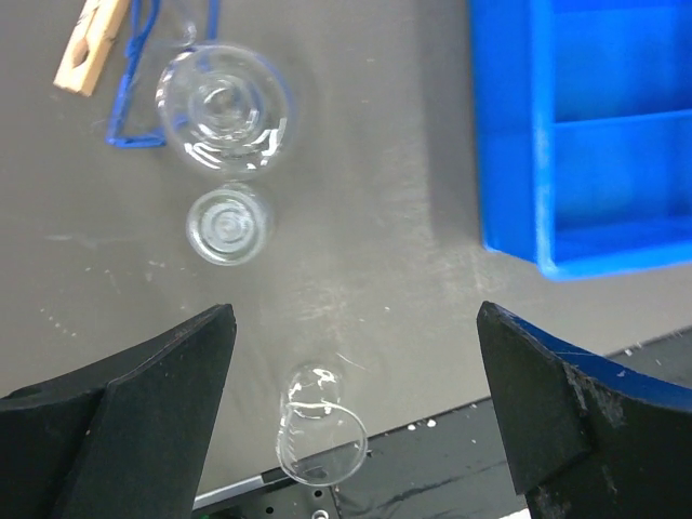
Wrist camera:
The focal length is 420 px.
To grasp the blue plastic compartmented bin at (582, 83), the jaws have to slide right.
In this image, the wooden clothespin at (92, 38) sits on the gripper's left.
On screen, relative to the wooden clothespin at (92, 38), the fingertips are lower.
